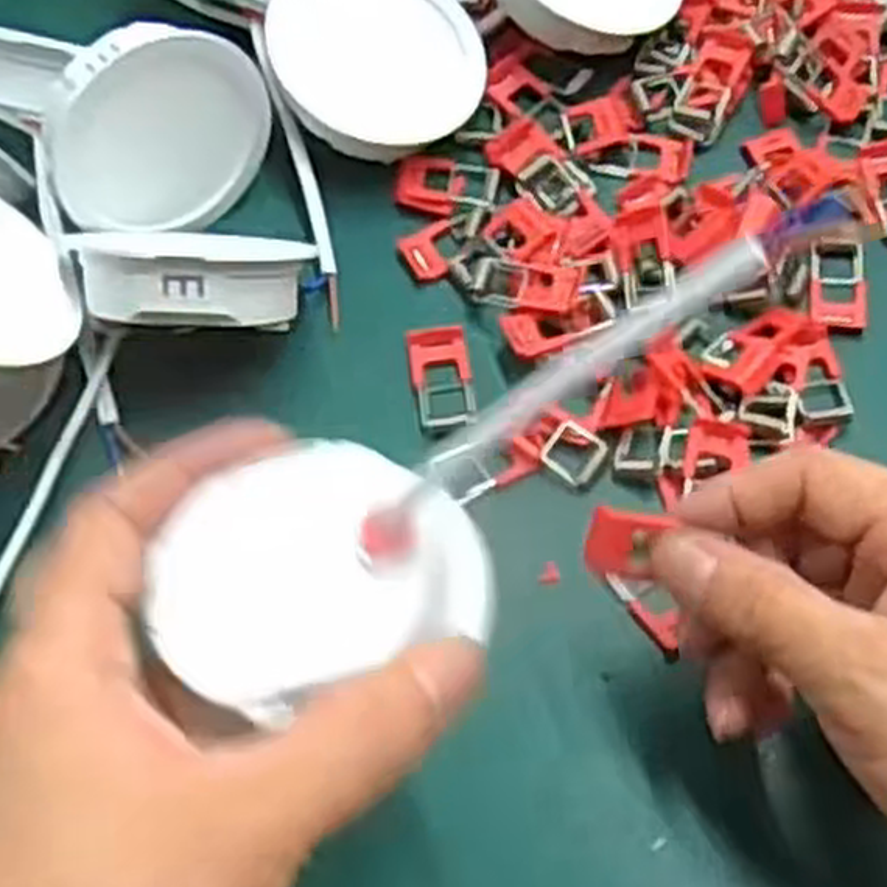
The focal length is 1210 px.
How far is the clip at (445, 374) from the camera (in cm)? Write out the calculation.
Opposite edges: (431, 327), (448, 430)
Real size ≈ 3.3 cm
Size in the image = sqrt((448 - 431)^2 + (430 - 327)^2) = 104 px
Depth = focal length * real size / size in the image = 1210 * 3.3 / 104 = 38.4 cm
